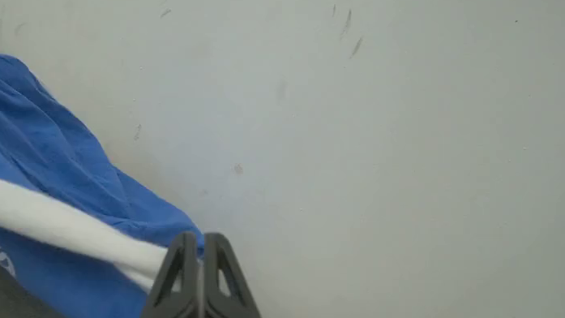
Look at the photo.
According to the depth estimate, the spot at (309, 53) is 344 mm from the camera.
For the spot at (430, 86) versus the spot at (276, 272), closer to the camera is the spot at (430, 86).
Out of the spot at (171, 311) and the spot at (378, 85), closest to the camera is the spot at (171, 311).
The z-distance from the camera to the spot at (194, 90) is 390 mm.
